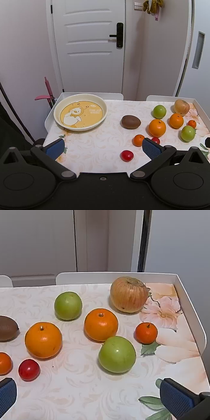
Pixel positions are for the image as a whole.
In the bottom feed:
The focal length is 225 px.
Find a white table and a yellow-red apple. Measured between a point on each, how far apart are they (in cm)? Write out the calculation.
White table: at (189, 311), depth ≈ 40.2 cm
Yellow-red apple: at (129, 294), depth ≈ 39.4 cm
Gap in the image plane ≈ 12.6 cm
Depth gap = 40.2 - 39.4 = 0.8 cm
Straight-line distance = sqrt(gap in the image plane^2 + depth gap^2) = sqrt(12.6^2 + 0.8^2) = 12.6 cm
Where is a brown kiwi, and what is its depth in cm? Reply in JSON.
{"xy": [1, 328], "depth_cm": 37.2}
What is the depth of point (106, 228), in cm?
123.1
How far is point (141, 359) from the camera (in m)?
0.357
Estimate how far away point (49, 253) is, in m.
1.362
